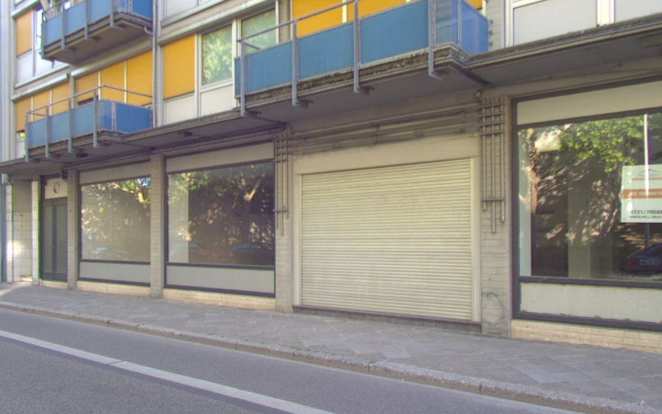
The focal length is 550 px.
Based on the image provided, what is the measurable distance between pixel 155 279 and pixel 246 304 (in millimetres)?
2975

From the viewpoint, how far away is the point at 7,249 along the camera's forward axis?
17362mm

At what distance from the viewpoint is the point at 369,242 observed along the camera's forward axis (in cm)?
955

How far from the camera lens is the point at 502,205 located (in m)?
8.20

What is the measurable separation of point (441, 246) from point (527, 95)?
8.00ft

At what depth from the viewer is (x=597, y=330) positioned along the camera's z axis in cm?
752

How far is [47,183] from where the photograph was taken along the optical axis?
53.1 feet

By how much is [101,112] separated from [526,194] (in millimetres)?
8872

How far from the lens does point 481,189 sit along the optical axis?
27.8 feet

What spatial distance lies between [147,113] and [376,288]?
7.13 m

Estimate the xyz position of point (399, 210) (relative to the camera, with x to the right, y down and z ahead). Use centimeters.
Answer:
(110, 6, 927)

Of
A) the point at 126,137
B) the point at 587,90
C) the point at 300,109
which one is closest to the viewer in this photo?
the point at 587,90

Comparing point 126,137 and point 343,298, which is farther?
point 126,137

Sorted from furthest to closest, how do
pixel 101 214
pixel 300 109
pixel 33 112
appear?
pixel 33 112 → pixel 101 214 → pixel 300 109

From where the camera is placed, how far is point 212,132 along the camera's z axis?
11239 mm

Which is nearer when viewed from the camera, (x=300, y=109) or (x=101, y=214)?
(x=300, y=109)

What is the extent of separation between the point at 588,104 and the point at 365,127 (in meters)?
3.37

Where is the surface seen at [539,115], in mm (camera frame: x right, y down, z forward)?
(2857, -1218, 8055)

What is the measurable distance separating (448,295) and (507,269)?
103 centimetres

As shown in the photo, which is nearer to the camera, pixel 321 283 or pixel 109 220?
pixel 321 283

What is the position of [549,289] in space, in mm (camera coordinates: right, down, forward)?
(2977, 1117, 7942)

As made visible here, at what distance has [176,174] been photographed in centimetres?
1246

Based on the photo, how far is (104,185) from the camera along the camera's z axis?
588 inches
